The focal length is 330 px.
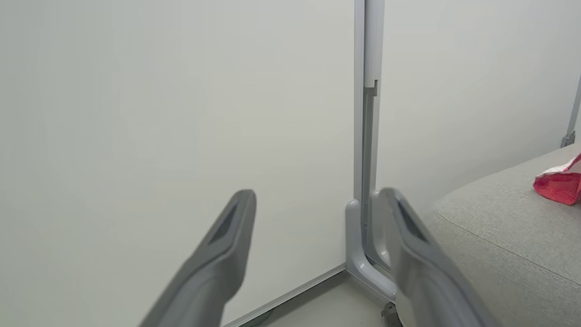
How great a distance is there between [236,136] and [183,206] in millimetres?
143

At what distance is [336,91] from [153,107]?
32.9 centimetres

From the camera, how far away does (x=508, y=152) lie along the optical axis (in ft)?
3.541

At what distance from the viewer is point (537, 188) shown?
451 mm

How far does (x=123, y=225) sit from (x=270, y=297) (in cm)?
33.6

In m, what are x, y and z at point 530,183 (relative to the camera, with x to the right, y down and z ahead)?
(0.385, 0.031, 0.481)

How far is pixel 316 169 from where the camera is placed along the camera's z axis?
668 mm

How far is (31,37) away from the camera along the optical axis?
0.404 m

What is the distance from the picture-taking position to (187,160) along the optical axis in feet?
1.750

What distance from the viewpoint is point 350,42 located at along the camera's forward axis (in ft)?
2.068

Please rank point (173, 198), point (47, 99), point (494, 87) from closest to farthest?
point (47, 99), point (173, 198), point (494, 87)

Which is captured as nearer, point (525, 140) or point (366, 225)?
point (366, 225)

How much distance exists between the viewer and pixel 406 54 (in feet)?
2.329

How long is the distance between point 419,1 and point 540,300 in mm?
618

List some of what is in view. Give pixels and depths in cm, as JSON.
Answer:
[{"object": "pale wall panels", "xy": [99, 77], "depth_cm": 44.9}]

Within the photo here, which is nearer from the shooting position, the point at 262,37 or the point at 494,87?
the point at 262,37

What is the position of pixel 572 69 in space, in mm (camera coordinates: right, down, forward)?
(1118, -378, 1170)

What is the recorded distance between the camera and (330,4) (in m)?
0.586
